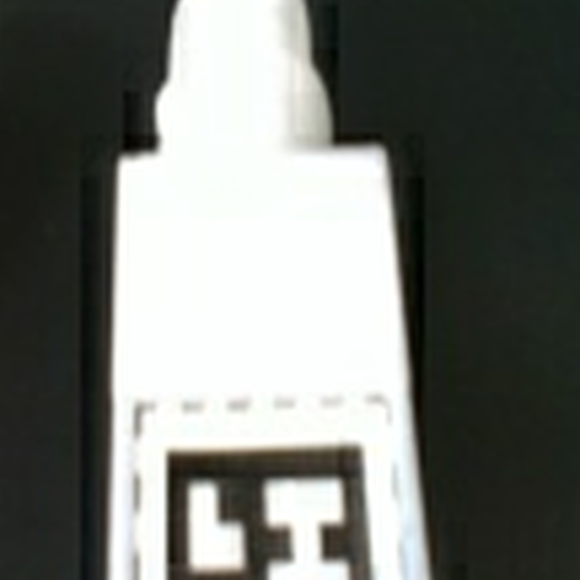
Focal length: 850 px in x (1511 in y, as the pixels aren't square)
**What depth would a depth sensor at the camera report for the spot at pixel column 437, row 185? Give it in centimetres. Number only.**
14.1

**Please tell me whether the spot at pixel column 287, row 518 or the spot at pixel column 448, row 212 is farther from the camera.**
spot at pixel column 448, row 212

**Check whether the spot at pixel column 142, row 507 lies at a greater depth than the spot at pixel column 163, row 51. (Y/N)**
N

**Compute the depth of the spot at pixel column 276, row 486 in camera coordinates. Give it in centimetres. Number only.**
7.8

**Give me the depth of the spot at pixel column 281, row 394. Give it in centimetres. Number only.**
8.2

